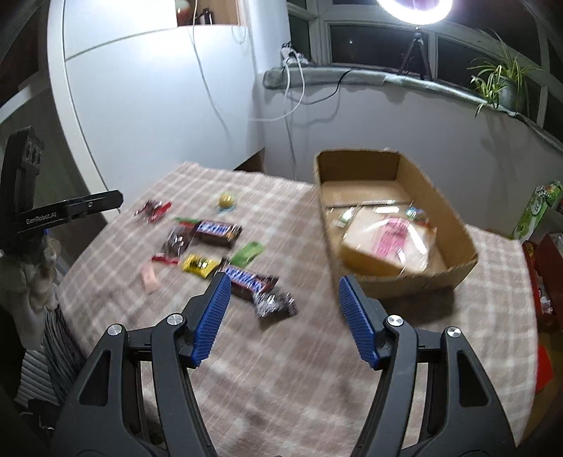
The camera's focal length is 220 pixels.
distance from the green packet at [250, 253] to the yellow packet at [199, 265] = 2.7 inches.
Distance (the open cardboard box at [454, 225], the red-ended wrapper at [153, 211]) = 18.2 inches.
closest between the pink-and-white checked cloth at [317, 369] and the blue-and-brown chocolate bar at [218, 232] = The pink-and-white checked cloth.
the pink label at [391, 243] vs the red-ended wrapper at [153, 211] nearer camera = The pink label.
the small yellow round sweet at [227, 200] or pixel [364, 87] farther away = Pixel [364, 87].
the green packet at [250, 253] z-depth = 10.9 inches.
